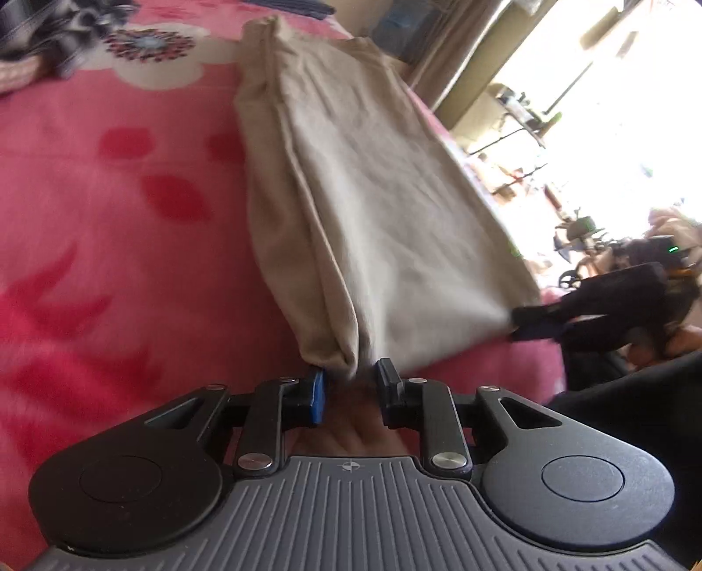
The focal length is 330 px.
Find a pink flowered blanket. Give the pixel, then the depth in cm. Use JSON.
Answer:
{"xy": [109, 229], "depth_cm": 14.8}

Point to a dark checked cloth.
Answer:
[48,34]

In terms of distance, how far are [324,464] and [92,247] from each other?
0.167 m

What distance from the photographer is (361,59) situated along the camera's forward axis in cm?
35.2

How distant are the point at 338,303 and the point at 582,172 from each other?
3.198m

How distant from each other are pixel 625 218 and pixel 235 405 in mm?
3302

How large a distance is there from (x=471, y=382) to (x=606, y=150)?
309.2 cm

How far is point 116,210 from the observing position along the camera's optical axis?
156mm

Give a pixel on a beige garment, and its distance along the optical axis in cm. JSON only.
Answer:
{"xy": [373, 188], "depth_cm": 24.5}

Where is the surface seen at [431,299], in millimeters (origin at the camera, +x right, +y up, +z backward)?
(51, -8, -211)

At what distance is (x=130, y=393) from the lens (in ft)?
0.382

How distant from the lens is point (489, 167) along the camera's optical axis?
2141 mm

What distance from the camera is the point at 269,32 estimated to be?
0.271m

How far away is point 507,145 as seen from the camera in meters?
2.018

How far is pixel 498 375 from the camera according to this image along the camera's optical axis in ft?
0.755

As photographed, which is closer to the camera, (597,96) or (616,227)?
(597,96)

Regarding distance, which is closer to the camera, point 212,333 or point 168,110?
point 212,333

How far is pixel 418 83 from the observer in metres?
1.511

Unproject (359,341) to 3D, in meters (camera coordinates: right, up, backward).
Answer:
(0.003, -0.023, -0.144)

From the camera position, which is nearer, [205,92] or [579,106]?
[205,92]

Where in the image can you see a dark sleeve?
(635, 403)
